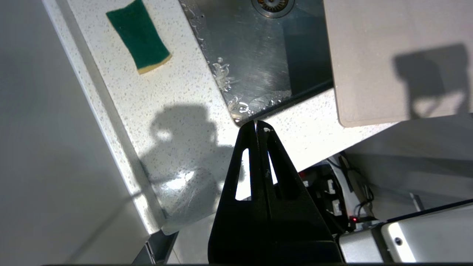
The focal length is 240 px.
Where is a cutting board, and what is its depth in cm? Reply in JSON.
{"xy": [391, 55], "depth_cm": 40.3}
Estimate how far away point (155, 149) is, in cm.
36.8
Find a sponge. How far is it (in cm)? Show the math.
Position in the image: (138, 35)
Edges: (124, 43), (155, 27)
Size in the image = √((155 - 124)² + (43 - 27)²) = 35 px
Actual size ≈ 5.0 cm
Depth = focal length · actual size / size in the image = 240 · 5.0 / 35 = 34.3 cm
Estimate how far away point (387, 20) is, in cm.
40.5
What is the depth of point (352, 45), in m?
0.398
